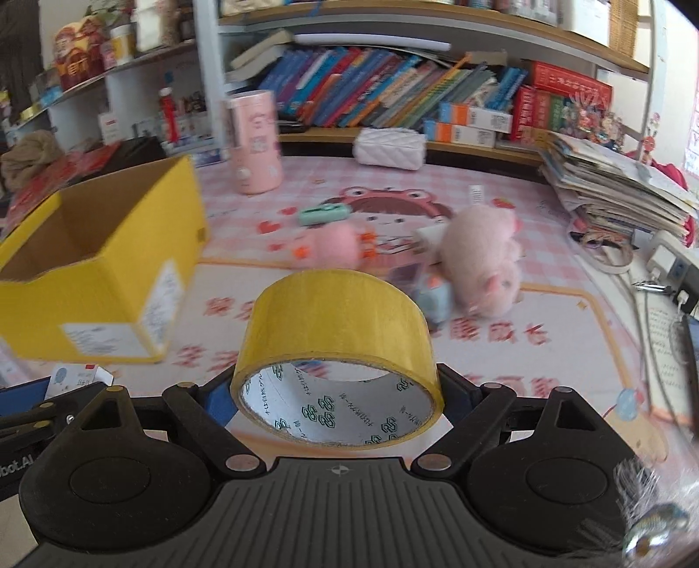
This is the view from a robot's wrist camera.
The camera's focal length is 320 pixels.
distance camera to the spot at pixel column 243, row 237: 40 centimetres
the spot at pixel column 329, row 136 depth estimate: 63 centimetres
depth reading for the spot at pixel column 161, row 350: 26 centimetres
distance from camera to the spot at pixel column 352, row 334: 10 centimetres
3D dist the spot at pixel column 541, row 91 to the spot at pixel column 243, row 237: 69 centimetres
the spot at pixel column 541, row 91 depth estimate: 52 centimetres
